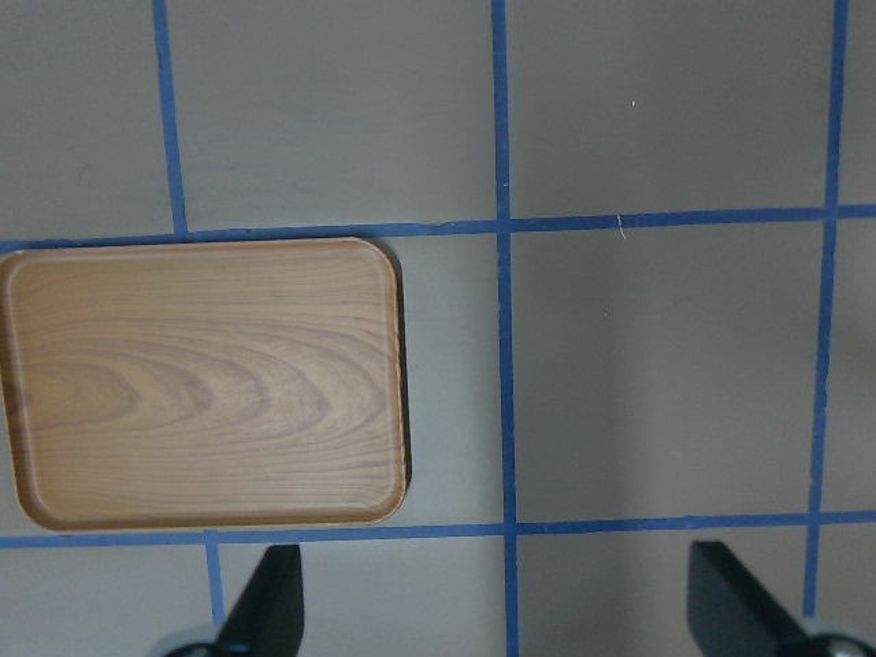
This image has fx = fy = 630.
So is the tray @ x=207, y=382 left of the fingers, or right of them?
left
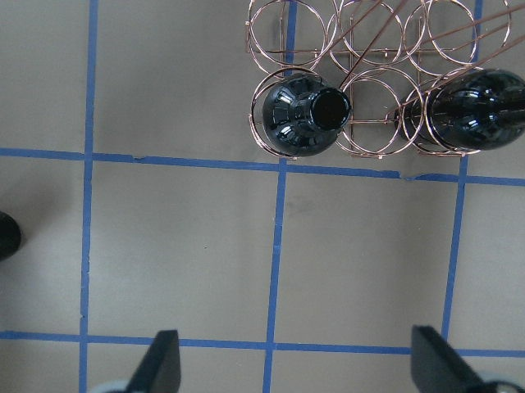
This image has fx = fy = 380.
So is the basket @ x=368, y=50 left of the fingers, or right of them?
right
